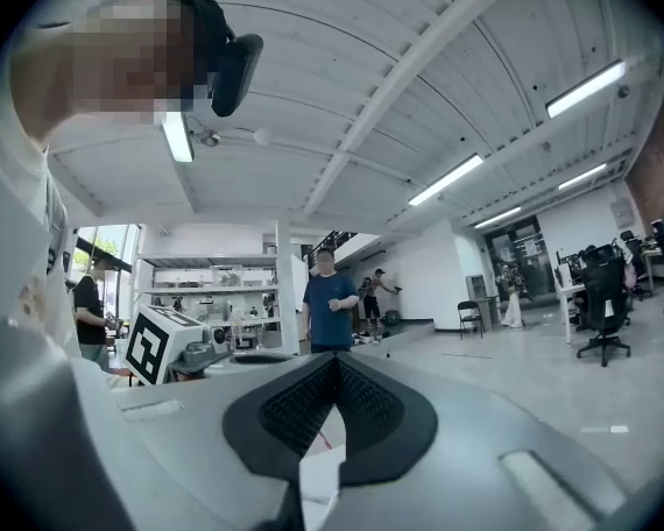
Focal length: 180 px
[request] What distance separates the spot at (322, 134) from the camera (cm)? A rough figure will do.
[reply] 175 cm.
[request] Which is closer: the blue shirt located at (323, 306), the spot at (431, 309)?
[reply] The blue shirt located at (323, 306).
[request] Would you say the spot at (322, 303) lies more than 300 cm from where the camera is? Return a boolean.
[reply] False
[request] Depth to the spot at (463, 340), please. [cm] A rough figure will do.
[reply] 297 cm.
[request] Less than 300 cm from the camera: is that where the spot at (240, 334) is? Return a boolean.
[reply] True
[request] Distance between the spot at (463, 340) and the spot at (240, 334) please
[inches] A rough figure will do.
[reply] 160 in.
